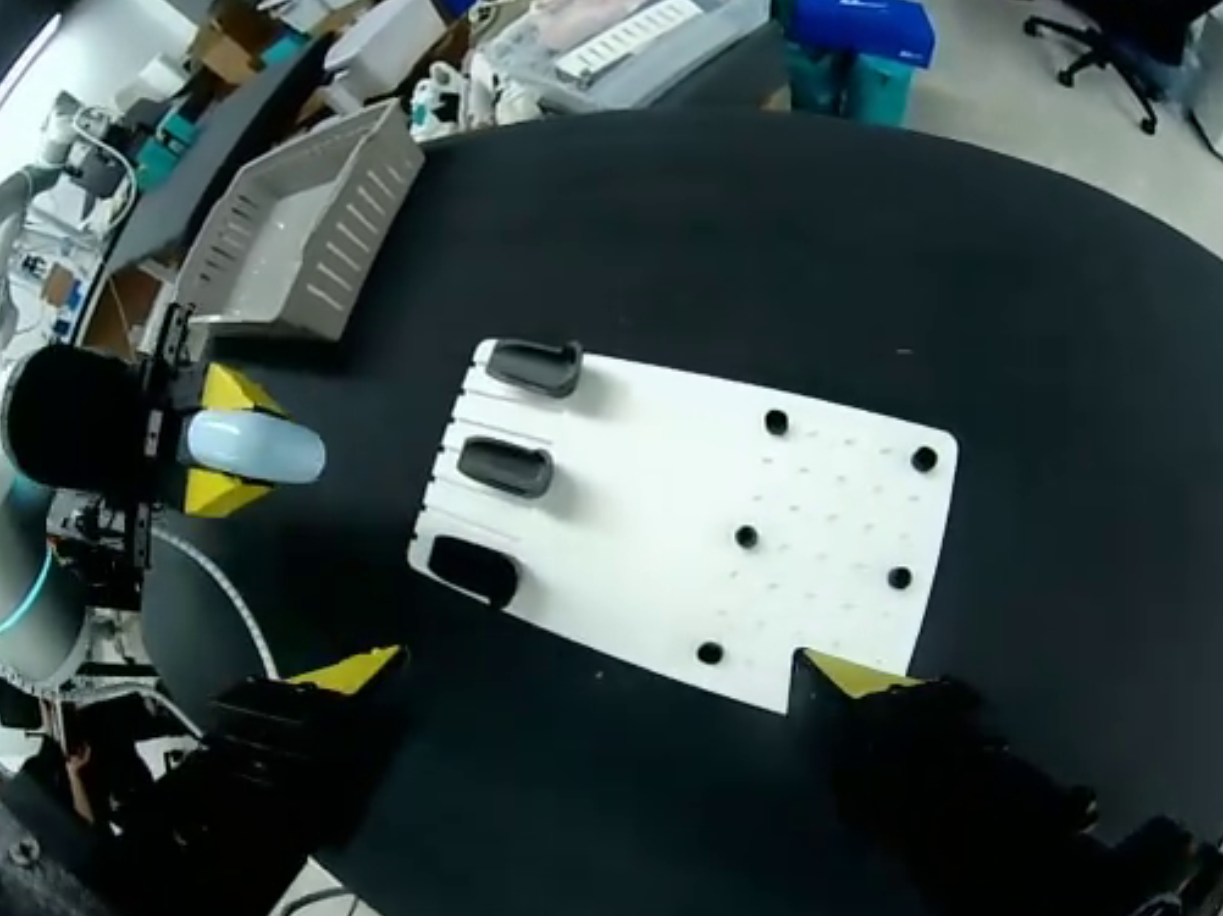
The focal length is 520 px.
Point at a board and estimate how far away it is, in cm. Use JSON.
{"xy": [838, 550], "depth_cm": 23.3}
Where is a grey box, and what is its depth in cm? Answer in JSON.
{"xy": [303, 221], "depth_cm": 49.9}
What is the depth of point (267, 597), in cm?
37.6
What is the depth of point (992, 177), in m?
0.244
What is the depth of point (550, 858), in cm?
24.9
